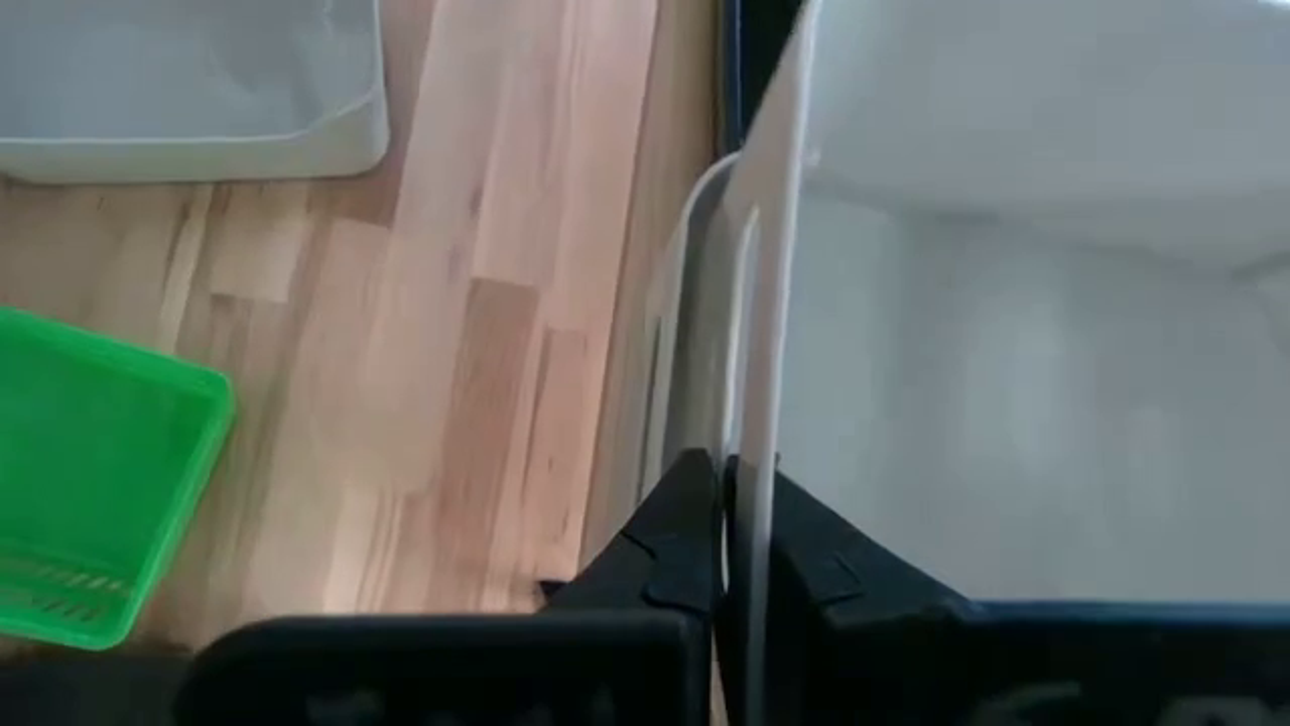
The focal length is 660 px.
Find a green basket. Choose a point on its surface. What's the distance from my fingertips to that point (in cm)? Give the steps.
Where the fingertips would meet: at (721, 477), depth ≈ 10.9 cm
Green basket: at (113, 412), depth ≈ 30.4 cm
Ahead = object depth − fingertip depth = 30.4 − 10.9 = 19.5 cm
Right of the fingertips ≈ -26.5 cm
Down from the fingertips ≈ 0.4 cm
Distance = √(ahead² + right² + down²) = √(19.5² + (-26.5)² + 0.4²) = 32.9 cm
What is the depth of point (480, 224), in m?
0.364
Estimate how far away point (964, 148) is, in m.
0.165
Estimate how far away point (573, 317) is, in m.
0.371
